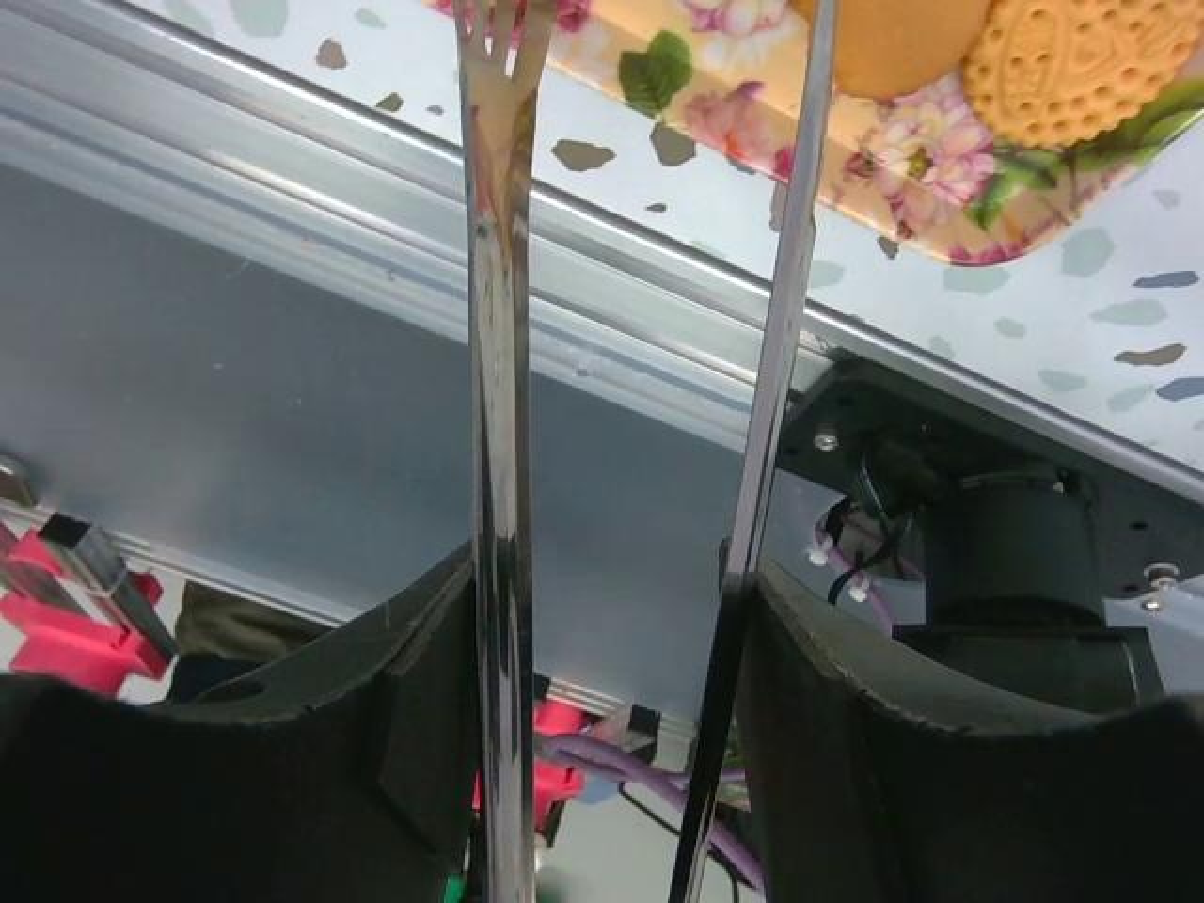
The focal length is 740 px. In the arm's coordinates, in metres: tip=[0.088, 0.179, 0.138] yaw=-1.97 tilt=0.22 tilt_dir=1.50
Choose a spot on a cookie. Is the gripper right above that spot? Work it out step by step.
Cookie: at (1082, 66)
Where the gripper would land: (609, 552)
Offset right in the image ≈ 0.085 m
Offset up in the image ≈ 0.049 m
Image right, in the arm's axes = (cos(yaw), sin(yaw)) = (cos(-1.97), sin(-1.97)) = (-0.389, -0.921)
Image up, in the arm's axes = (-sin(yaw), cos(yaw)) = (0.921, -0.389)
Move = offset right × image right + offset up × image up = 0.085 × (-0.389, -0.921) + 0.049 × (0.921, -0.389) = (0.012, -0.097) m
Target = tip + move = (0.088, 0.179) + (0.012, -0.097) = (0.100, 0.082) m
Distance to move = √(0.012² + (-0.097)²) = 0.098 m
Lined up (within 0.02 m)? 0.098 ≥ 0.02, so no
